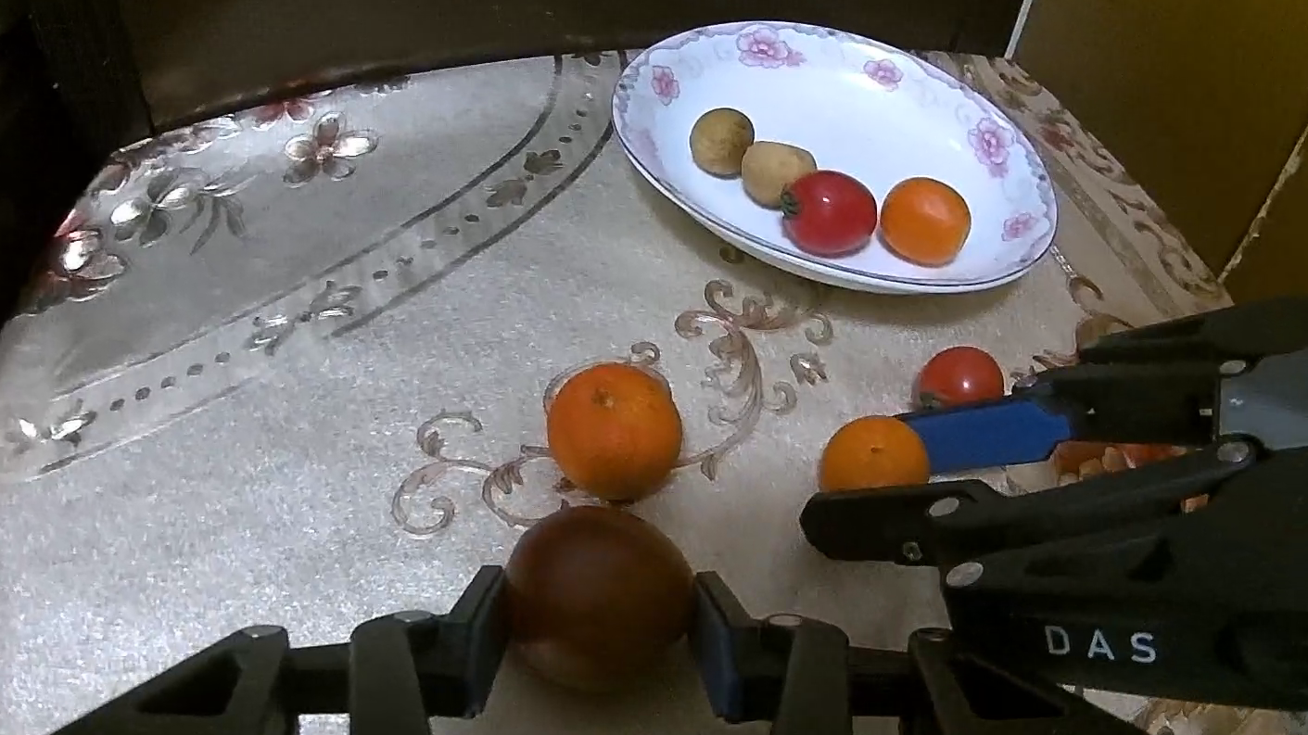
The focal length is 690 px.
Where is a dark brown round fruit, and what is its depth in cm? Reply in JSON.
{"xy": [599, 593], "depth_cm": 12.5}
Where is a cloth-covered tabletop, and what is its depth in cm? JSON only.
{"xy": [223, 357], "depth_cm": 20.3}
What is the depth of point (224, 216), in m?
0.241
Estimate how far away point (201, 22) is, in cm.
23.6
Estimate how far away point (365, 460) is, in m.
0.187
